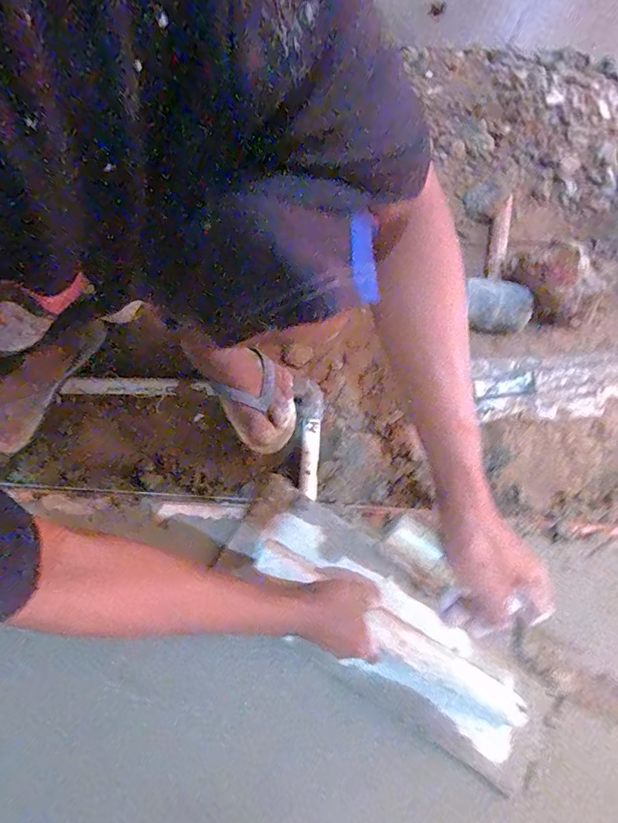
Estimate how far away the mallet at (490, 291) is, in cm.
66.5
